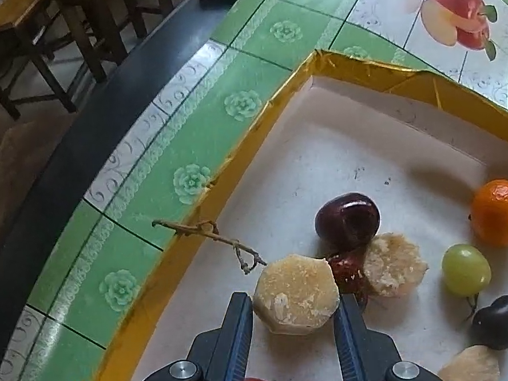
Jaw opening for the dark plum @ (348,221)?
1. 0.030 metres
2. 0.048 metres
1
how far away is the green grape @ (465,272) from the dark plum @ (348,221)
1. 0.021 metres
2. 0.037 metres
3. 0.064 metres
3
